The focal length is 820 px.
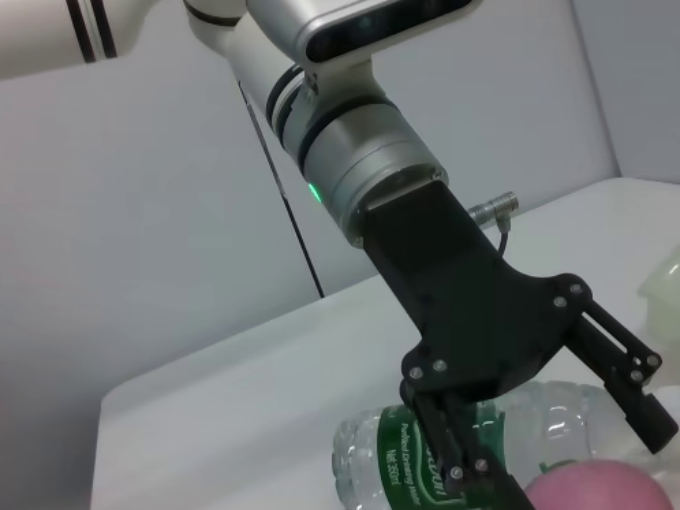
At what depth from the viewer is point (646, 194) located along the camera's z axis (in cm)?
83.2

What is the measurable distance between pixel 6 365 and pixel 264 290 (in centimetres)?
26.1

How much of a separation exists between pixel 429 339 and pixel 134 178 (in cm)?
56.2

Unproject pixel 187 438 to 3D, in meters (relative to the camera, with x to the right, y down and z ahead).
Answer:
(-0.119, 0.143, 0.652)

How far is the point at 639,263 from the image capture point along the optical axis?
67.2cm

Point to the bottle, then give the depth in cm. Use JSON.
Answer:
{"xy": [404, 471], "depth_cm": 40.9}

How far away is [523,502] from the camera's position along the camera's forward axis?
0.306m

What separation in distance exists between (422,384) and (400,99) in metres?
0.594

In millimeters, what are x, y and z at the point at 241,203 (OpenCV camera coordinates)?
(-103, -54, 863)

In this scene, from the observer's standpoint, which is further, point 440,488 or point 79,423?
point 79,423

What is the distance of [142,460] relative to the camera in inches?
25.37

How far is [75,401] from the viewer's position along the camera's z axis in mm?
854

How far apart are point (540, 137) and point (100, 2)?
0.605m

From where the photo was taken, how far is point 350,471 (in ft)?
1.396

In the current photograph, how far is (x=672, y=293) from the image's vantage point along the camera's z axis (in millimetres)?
488

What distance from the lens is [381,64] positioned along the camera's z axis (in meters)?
0.862

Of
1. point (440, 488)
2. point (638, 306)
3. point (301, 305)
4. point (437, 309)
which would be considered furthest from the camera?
point (301, 305)

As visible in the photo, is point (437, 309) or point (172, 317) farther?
point (172, 317)
